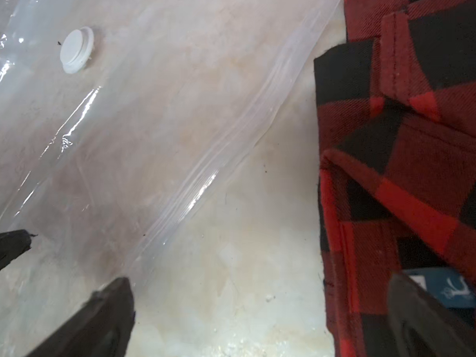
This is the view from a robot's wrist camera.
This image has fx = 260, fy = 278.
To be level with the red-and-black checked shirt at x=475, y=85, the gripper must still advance 0.060m.
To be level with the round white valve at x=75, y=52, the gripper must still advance 0.267m.
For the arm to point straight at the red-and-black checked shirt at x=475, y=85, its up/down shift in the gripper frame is 0.058m up.
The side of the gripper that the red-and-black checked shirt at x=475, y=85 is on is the right.
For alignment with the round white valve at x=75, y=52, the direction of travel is left.
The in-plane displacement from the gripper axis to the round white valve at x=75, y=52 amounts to 0.219m left and 0.043m up.
